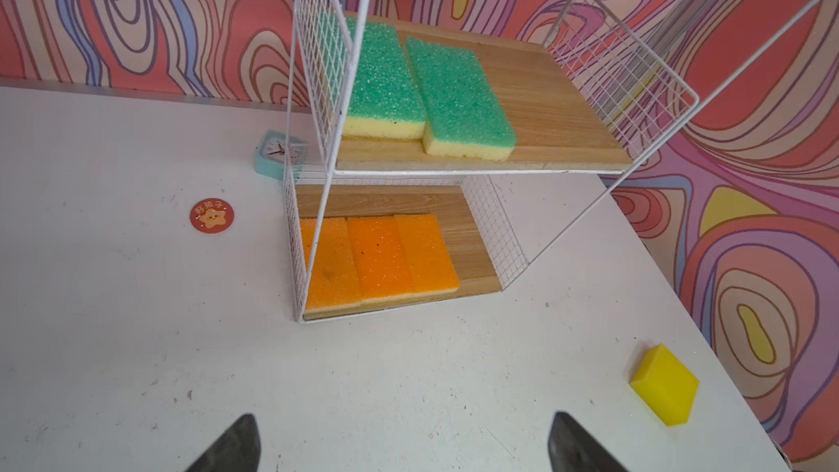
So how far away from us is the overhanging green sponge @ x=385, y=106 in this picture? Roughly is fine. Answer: Approximately 24 cm.
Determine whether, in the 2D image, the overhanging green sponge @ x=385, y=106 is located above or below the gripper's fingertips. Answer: In the 2D image, the overhanging green sponge @ x=385, y=106 is above the gripper's fingertips.
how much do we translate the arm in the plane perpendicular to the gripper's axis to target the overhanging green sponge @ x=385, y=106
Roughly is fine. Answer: That's 1 cm left and 5 cm up.
